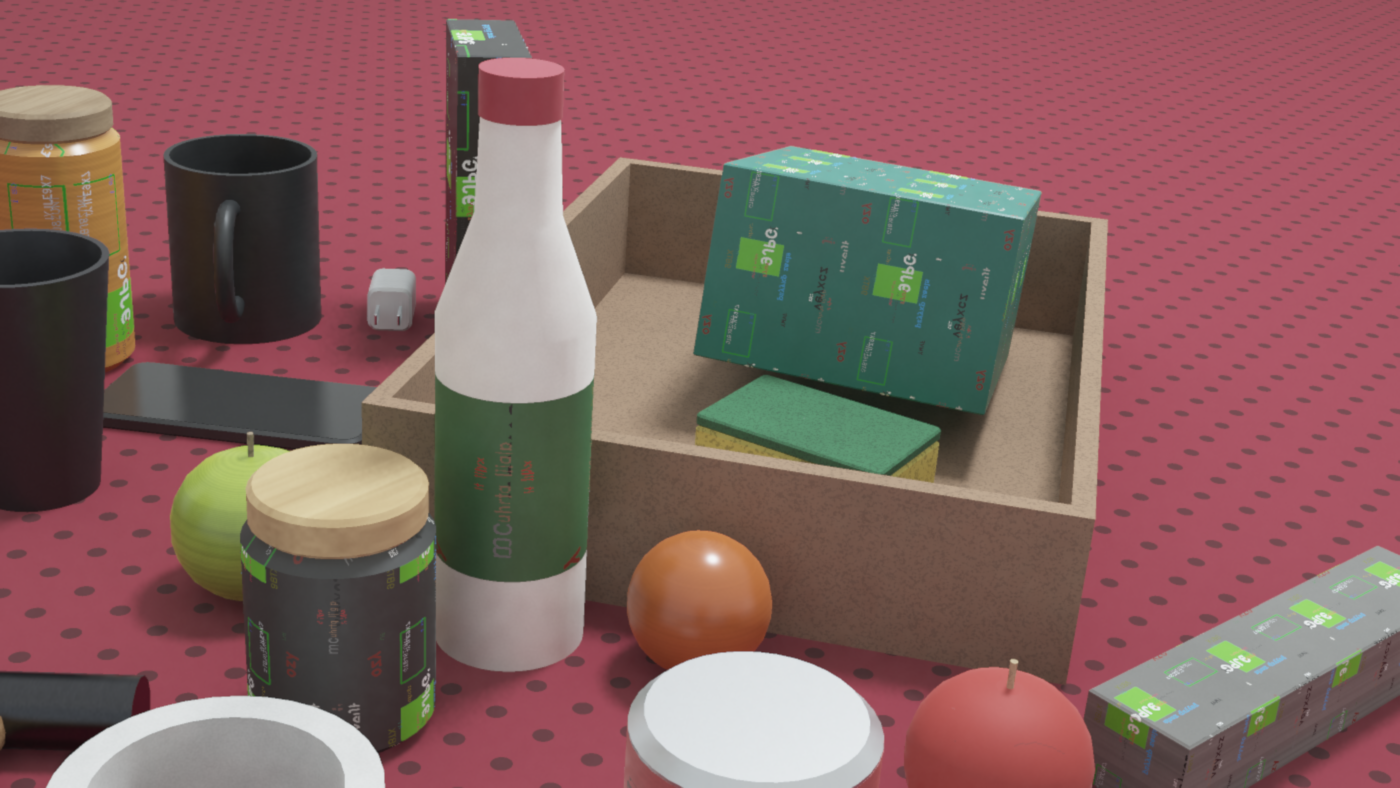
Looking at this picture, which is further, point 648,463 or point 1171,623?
point 1171,623

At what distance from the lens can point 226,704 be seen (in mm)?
554

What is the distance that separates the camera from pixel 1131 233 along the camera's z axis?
1.243 metres

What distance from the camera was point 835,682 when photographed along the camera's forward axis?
0.454 meters

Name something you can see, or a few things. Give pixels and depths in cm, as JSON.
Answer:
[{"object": "box", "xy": [866, 275], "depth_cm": 83.5}, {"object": "phone", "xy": [234, 406], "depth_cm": 85.5}]

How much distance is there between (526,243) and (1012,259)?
0.295 m

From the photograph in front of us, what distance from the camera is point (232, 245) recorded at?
0.895m

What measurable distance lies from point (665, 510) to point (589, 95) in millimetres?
878

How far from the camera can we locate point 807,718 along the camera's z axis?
43.8cm

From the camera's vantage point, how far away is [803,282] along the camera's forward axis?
0.843 meters

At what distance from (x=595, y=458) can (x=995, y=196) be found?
1.021ft

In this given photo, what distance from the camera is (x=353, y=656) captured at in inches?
23.08

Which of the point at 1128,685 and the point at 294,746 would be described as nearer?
the point at 294,746

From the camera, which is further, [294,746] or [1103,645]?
[1103,645]

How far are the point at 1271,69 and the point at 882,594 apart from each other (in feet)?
4.277

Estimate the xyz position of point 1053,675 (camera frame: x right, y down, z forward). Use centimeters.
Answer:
(14.1, 11.3, 68.4)

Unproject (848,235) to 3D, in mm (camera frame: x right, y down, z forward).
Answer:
(72, -77, 833)

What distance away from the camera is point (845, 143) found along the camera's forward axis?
1.420 metres
